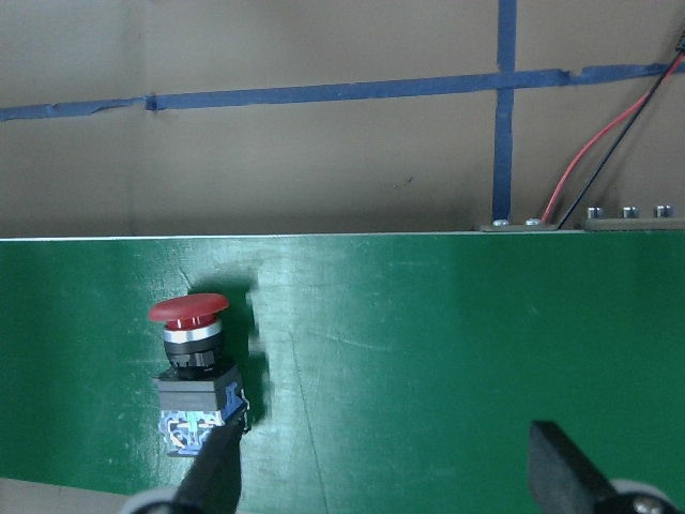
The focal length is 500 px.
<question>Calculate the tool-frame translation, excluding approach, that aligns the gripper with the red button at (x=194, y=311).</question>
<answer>left 8.9 cm, up 1.9 cm</answer>
